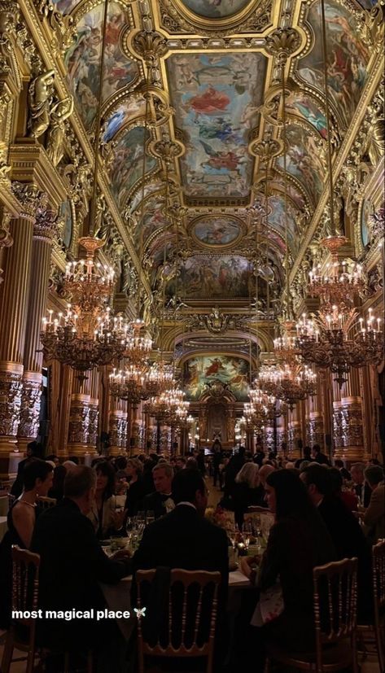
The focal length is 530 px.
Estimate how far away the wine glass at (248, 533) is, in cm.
476.2
